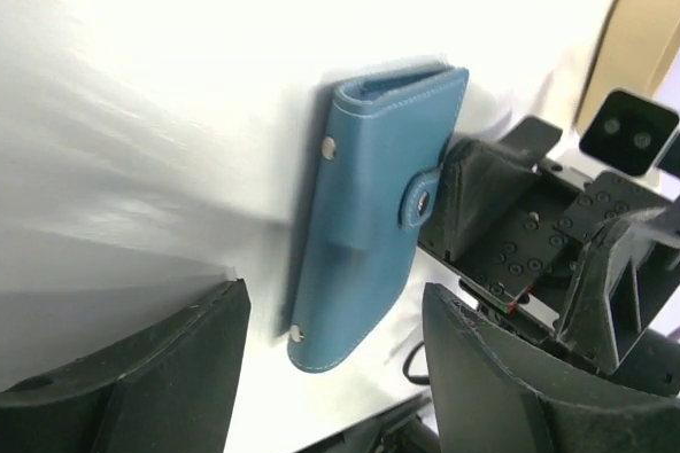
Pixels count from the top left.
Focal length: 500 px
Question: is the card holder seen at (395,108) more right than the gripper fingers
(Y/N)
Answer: Y

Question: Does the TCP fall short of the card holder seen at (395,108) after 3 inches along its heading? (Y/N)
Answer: N

